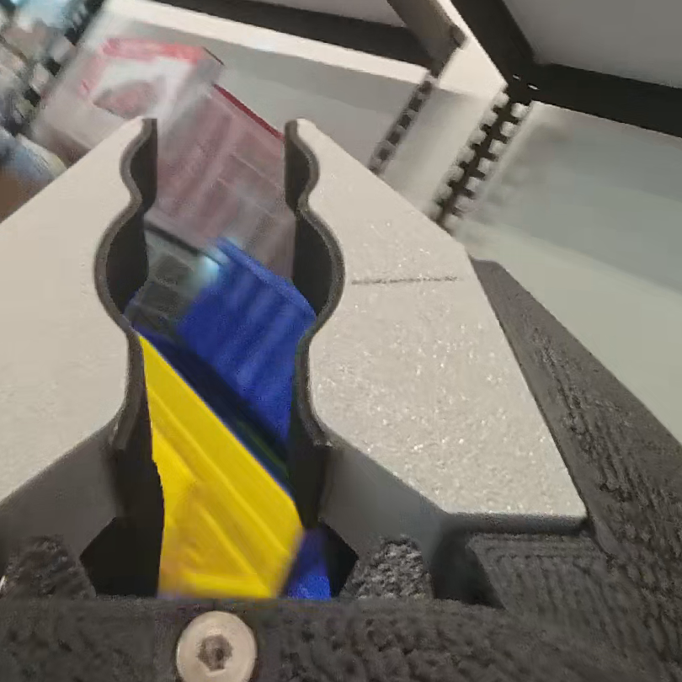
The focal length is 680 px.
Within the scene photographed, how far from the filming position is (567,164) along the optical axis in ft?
3.07

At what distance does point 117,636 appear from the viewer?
55mm

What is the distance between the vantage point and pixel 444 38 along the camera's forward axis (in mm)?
964

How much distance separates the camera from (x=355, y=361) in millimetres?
83

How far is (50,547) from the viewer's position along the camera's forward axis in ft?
0.20

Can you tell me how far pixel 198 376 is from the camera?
25.35 inches
